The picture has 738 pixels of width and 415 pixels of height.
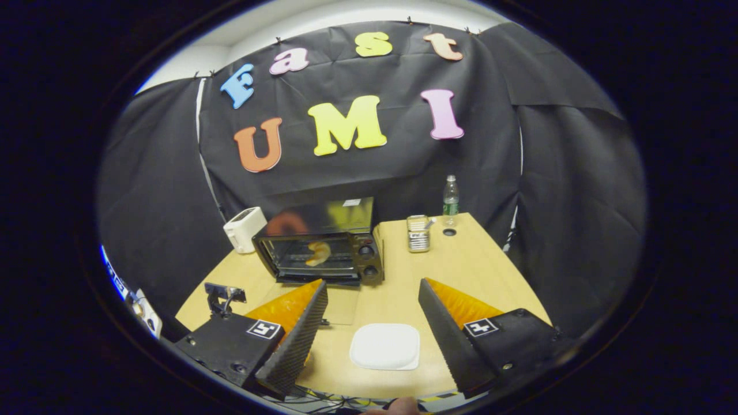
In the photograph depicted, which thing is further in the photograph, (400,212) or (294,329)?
(400,212)

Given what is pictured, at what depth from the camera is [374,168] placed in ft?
2.834

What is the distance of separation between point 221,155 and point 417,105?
1.154m

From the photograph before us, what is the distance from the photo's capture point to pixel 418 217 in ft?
2.220

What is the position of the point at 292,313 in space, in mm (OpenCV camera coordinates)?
(-48, 71, 89)

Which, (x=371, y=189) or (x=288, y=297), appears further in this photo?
(x=371, y=189)

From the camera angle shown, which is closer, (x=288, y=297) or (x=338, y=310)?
(x=288, y=297)

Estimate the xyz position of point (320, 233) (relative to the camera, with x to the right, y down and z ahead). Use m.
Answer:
(-0.119, 0.057, 0.424)

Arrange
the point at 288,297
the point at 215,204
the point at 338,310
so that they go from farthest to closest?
the point at 215,204, the point at 338,310, the point at 288,297

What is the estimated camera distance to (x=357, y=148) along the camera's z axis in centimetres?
83.9

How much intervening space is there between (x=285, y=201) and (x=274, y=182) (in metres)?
0.134

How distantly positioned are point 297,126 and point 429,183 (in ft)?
2.442

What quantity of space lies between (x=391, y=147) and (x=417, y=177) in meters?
0.206

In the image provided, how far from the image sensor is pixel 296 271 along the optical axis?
1.669 ft

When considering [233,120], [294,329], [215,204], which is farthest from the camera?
[215,204]

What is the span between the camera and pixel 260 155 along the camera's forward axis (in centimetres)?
82.7

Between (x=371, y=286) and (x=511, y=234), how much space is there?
1.049 m

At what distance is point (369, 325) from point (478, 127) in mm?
1053

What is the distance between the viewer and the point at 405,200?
907 mm

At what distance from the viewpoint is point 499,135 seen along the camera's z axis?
0.741m

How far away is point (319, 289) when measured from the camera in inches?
5.15

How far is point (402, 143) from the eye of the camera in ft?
2.668

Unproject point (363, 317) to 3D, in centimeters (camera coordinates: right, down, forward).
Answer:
(-1.9, 30.0, 39.2)
